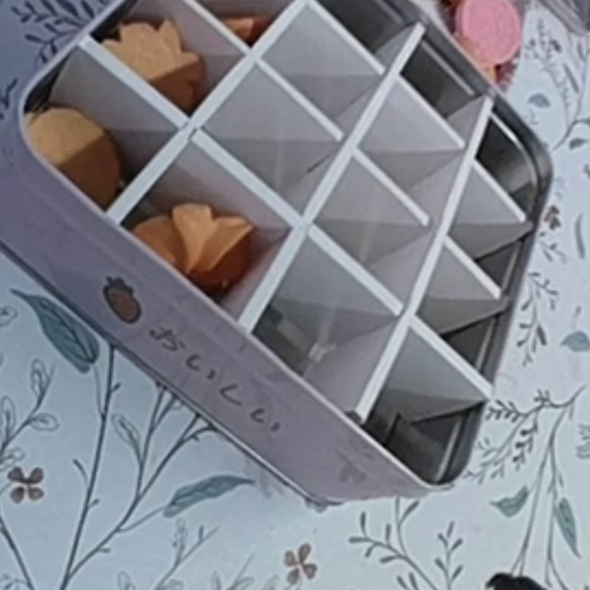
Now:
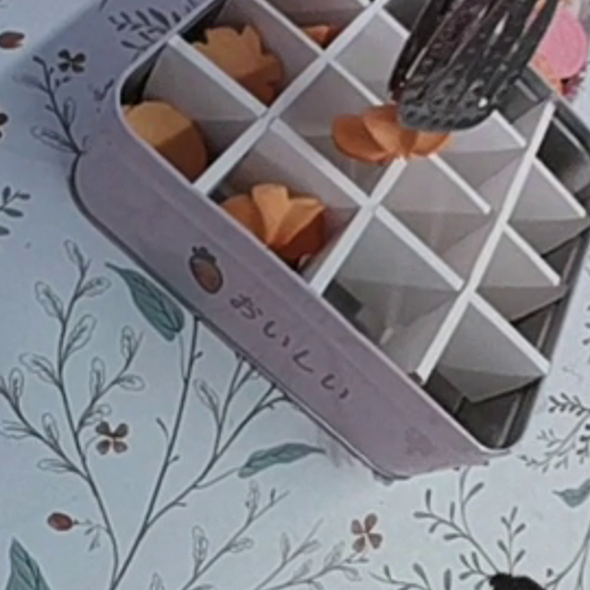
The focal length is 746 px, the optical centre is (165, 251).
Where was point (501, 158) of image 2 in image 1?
[437, 159]
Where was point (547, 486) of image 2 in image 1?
[483, 497]
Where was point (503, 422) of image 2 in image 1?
[443, 447]
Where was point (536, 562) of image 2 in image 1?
[474, 576]
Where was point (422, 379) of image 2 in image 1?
[362, 417]
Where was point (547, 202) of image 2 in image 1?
[485, 205]
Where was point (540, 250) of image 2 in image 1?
[477, 256]
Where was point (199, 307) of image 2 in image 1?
[115, 334]
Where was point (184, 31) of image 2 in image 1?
[95, 30]
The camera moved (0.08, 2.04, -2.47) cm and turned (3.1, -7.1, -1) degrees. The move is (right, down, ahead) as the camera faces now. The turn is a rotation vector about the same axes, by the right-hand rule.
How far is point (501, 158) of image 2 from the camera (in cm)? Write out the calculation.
Same point in image 1: (437, 159)
Lens distortion: too large to triangulate
Depth by eye: about 29.9 cm
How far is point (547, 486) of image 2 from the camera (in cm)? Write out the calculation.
Same point in image 1: (483, 497)
Lens distortion: too large to triangulate
Depth by eye: about 29.3 cm
